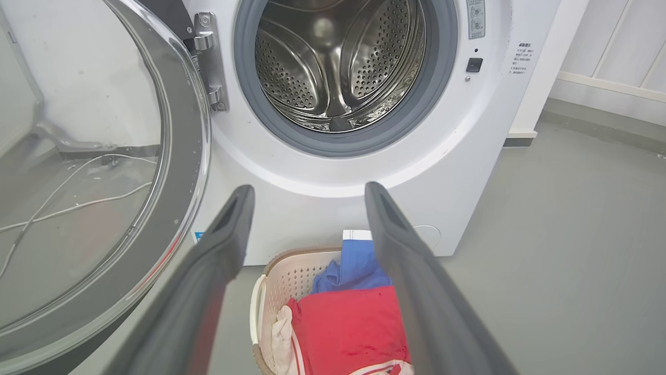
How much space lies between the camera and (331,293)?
512mm

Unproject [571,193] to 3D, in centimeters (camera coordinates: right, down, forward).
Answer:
(82.7, 2.1, 97.8)

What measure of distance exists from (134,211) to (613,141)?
1869mm

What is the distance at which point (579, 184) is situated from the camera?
3.342 feet

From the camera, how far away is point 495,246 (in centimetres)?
78.0

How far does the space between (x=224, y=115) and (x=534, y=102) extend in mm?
1257

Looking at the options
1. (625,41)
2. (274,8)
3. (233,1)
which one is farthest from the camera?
(625,41)

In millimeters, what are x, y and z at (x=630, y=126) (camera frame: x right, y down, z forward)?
(1494, -303, 1370)

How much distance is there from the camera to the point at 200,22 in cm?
36.0

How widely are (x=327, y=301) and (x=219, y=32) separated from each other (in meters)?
0.466

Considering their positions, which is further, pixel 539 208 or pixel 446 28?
pixel 539 208

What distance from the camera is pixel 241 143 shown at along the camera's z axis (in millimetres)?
477

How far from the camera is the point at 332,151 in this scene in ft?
1.664

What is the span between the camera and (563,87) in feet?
5.186

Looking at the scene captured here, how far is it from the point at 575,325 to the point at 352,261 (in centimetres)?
51.6

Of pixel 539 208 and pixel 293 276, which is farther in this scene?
pixel 539 208

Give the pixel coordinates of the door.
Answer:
(74, 203)

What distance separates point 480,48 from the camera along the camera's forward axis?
0.424 metres
